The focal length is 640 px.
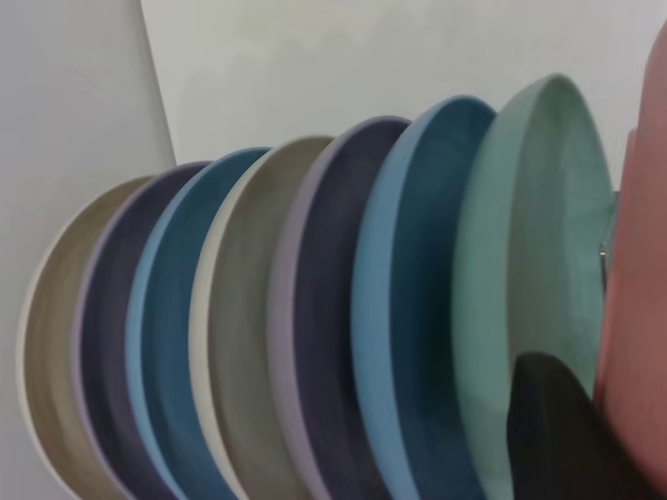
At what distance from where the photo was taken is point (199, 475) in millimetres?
232

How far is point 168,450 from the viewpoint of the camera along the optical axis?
0.228 m

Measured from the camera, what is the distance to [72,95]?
456 millimetres

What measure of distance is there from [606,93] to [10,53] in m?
0.368

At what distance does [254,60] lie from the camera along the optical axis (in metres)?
0.439

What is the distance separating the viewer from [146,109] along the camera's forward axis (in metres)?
0.483

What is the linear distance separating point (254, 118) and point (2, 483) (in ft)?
0.960

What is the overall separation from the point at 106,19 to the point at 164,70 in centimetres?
5.4

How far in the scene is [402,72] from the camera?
0.395 metres

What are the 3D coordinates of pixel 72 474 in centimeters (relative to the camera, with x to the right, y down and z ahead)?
(-10.9, 8.9, 26.3)

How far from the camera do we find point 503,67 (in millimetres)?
368

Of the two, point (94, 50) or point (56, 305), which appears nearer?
point (56, 305)

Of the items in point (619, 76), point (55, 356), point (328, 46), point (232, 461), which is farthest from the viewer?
point (328, 46)

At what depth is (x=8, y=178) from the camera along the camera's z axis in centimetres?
42.5

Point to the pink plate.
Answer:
(638, 313)

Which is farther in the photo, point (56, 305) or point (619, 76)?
point (619, 76)

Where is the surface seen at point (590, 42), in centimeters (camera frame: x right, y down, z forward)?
(13.4, -11.6, 34.7)

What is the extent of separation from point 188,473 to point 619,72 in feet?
0.954
